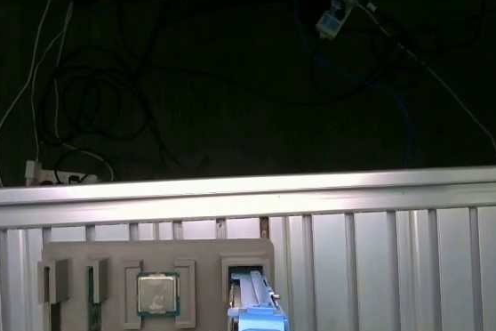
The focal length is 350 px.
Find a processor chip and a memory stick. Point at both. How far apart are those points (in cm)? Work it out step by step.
Processor chip: pixel (158, 294), depth ≈ 30.2 cm
Memory stick: pixel (92, 329), depth ≈ 29.2 cm
Difference in the image plane ≈ 6.1 cm
Depth difference = 30.2 - 29.2 = 1.0 cm
Straight-line distance = √(difference in the image plane² + depth difference²) = √(6.1² + 1.0²) = 6.2 cm
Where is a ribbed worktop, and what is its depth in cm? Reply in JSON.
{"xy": [397, 290], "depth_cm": 33.0}
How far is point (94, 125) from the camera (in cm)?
115.4
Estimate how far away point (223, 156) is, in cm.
116.2
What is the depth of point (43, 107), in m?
1.153
